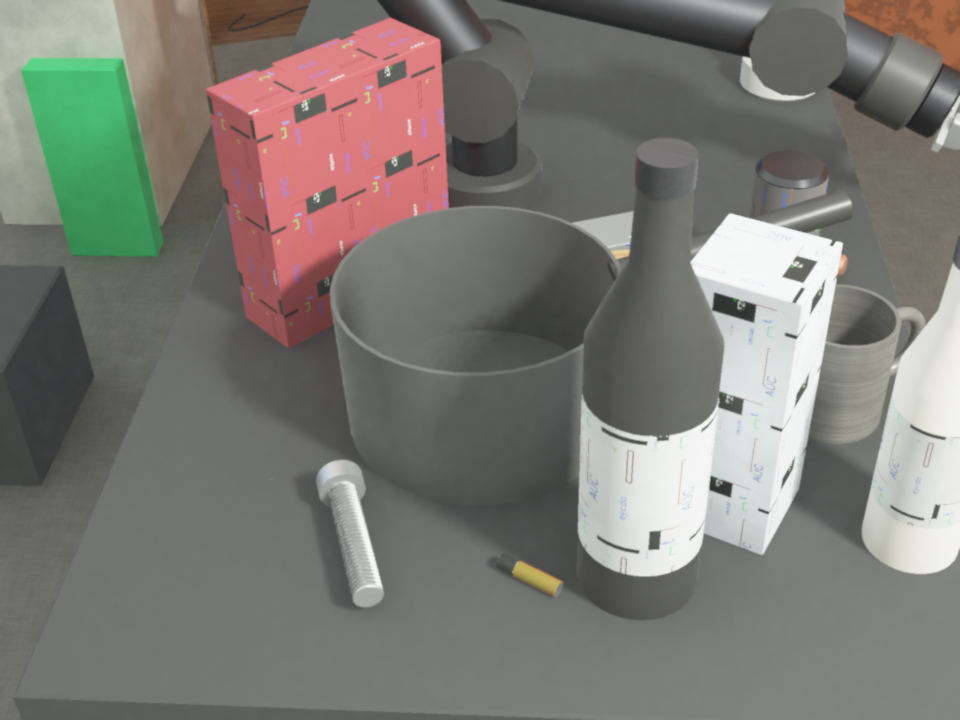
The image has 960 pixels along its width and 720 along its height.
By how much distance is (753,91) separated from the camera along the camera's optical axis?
1303 millimetres

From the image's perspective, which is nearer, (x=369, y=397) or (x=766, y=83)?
(x=369, y=397)

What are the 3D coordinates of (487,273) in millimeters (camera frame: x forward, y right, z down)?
(966, 6, -66)

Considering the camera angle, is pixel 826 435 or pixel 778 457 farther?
pixel 826 435

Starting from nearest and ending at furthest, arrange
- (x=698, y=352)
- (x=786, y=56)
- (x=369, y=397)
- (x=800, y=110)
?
(x=698, y=352), (x=369, y=397), (x=786, y=56), (x=800, y=110)

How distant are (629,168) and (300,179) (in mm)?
392

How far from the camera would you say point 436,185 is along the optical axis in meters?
1.03

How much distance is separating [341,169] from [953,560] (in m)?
0.51

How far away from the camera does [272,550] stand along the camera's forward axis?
32.44 inches

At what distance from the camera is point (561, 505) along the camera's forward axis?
33.42 inches

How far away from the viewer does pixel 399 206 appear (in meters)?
1.01

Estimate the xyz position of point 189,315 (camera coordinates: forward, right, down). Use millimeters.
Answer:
(1032, -238, -36)

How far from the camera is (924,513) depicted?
0.76m

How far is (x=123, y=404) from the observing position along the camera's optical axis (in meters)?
2.15

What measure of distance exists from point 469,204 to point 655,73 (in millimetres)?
352

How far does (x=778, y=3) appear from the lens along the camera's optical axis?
1.02 meters

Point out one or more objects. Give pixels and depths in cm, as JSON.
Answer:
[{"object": "box", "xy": [326, 164], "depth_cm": 93.3}, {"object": "bolt", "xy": [351, 528], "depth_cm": 80.4}]

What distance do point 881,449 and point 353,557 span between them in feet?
1.09
